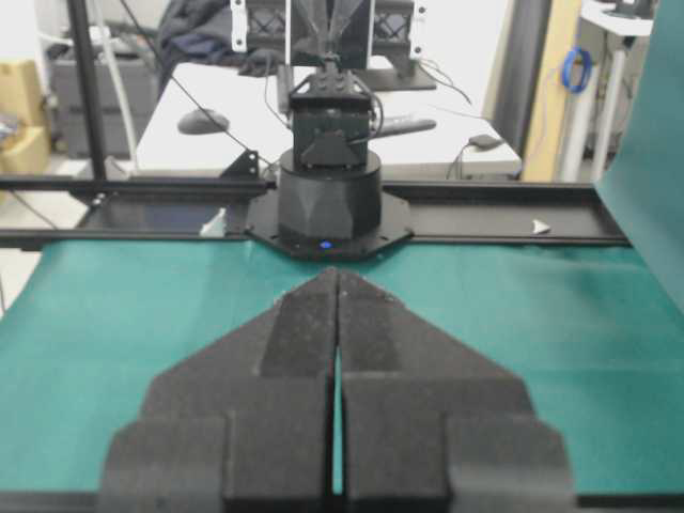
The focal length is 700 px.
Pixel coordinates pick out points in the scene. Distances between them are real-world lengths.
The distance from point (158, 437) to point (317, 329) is four centimetres.
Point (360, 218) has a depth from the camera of eighty centimetres.
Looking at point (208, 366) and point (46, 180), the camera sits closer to point (208, 366).
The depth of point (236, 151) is one hundred sixteen centimetres.
